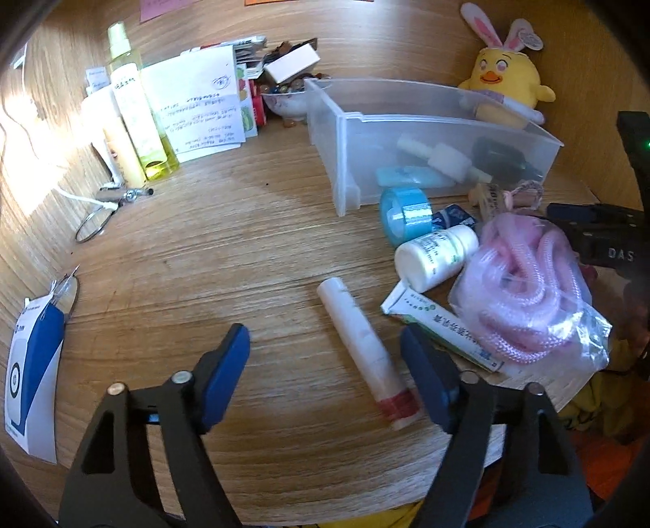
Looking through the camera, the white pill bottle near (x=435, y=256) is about 121 mm away.
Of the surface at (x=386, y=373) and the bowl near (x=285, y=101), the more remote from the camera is the bowl near (x=285, y=101).
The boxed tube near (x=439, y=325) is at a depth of 113 mm.
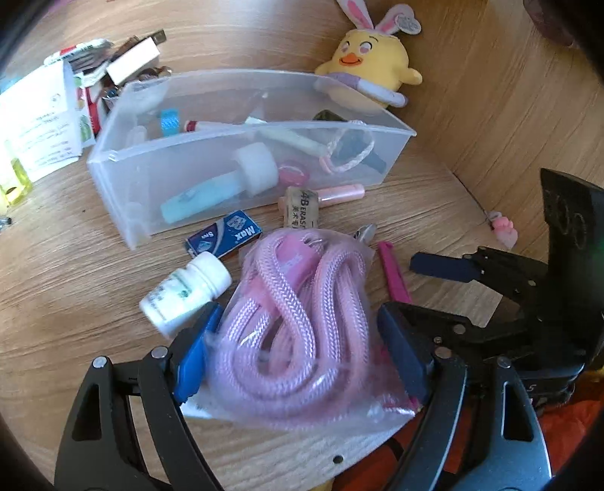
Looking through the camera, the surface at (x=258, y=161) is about 142 mm away.
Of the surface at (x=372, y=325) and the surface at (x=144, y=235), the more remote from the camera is the surface at (x=144, y=235).
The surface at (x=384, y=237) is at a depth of 196 mm.
